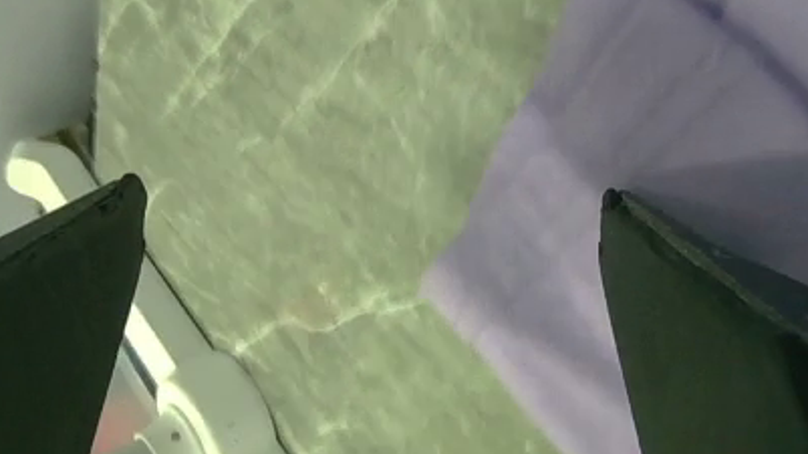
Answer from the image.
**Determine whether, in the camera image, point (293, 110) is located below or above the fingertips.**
above

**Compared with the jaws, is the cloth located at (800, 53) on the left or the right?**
right

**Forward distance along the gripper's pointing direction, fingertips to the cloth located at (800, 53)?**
about 0.4 inches

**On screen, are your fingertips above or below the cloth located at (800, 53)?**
below

